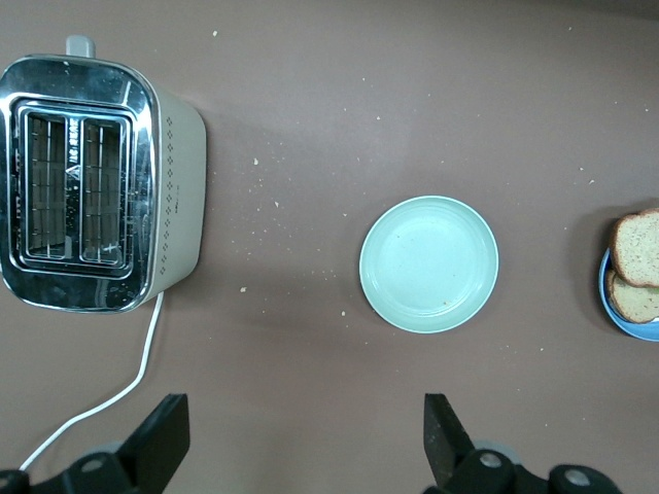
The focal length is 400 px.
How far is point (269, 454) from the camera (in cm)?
62.9
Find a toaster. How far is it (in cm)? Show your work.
Location: (104, 151)
Edge pixels: (102, 61), (102, 312)
Apparent span = 312 - 61 = 251 px
Physical span ≈ 24.0 cm
Distance from the camera = focal length · physical span / apparent span = 400 · 24.0 / 251 = 38.2 cm
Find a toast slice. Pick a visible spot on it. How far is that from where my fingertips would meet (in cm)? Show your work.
Where the fingertips would meet: at (307, 402), depth ≈ 16.4 cm
Toast slice: at (634, 239), depth ≈ 55.0 cm
Ahead = object depth - fingertip depth = 55.0 - 16.4 = 38.6 cm
Right of the fingertips ≈ 43.1 cm
Down from the fingertips ≈ -7.9 cm
Total distance = √(ahead² + right² + down²) = √(38.6² + 43.1² + (-7.9)²) = 58.4 cm
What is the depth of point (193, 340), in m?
0.596
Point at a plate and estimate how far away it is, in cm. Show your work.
Location: (428, 261)
Edge pixels: (359, 264), (497, 264)
Apparent span = 497 - 359 = 138 px
Physical span ≈ 19.9 cm
Distance from the camera = focal length · physical span / apparent span = 400 · 19.9 / 138 = 57.7 cm
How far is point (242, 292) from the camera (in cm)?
58.7
